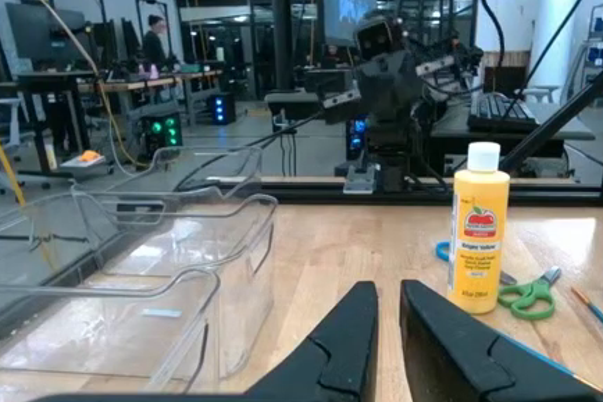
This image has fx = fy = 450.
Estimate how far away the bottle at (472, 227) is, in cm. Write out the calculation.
Actual size ≈ 4.6 cm
Endpoints: (453, 226), (504, 229)
Size in the image = √((504 - 453)² + (229 - 226)²) = 51 px
Depth = focal length · actual size / size in the image = 450 · 4.6 / 51 = 40.6 cm
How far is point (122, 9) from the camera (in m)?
4.75
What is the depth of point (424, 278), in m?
0.52
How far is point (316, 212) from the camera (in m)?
0.74
